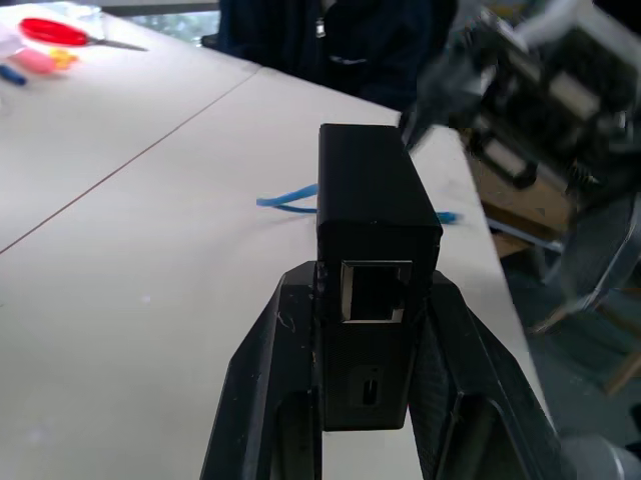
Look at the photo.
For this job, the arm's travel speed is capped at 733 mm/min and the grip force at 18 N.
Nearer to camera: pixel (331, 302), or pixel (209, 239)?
pixel (331, 302)
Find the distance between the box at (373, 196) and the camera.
0.076 meters
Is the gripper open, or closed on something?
Closed on an object
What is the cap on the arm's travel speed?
733 mm/min
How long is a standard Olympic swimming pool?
A standard Olympic swimming pool is 50 metres long.
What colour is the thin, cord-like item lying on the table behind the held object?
The thin, cord-like item is blue.
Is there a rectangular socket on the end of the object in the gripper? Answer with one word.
Yes
